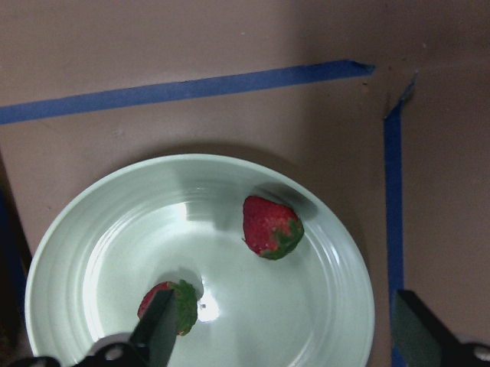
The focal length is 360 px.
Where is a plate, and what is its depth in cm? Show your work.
Location: (161, 219)
Opposite edges: (33, 260), (362, 260)
Apparent span = 362 - 33 = 329 px
True span: about 17.8 cm
Distance from the camera = focal length * true span / apparent span = 360 * 17.8 / 329 = 19.5 cm
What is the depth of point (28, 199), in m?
0.214
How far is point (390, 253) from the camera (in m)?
0.222
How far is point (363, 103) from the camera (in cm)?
20.1
